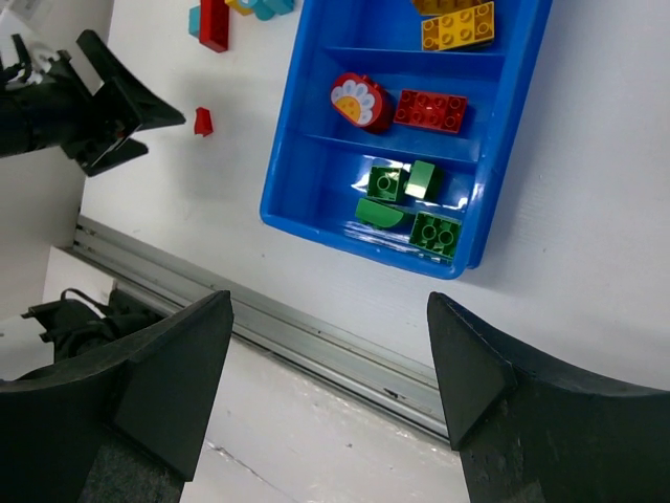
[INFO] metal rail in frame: Y
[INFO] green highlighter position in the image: not in frame
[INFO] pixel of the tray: <305, 126>
